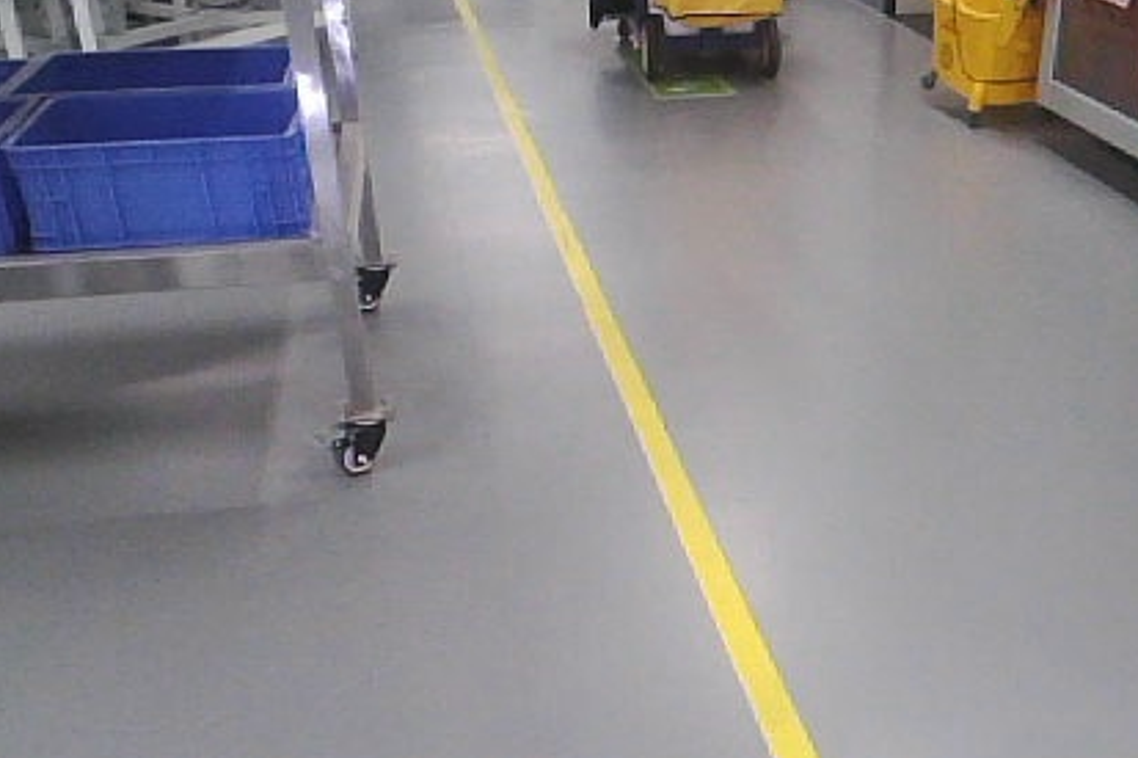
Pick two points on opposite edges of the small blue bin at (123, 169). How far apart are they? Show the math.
Actual span ≈ 41.9 cm
Endpoints: (16, 175), (308, 161)
Apparent span = √((308 − 16)² + (175 − 161)²) = 292 px
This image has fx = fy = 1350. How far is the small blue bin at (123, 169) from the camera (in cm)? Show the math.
Distance = focal length × actual span / apparent span = 1350 × 41.9 / 292 = 193.7 cm
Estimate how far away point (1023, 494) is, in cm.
225.9
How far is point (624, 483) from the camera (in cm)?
227.7
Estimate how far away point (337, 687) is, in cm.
179.8
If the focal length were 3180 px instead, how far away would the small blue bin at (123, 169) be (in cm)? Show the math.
Distance = focal length × actual span / apparent span = 3180 × 41.9 / 292 = 456.3 cm
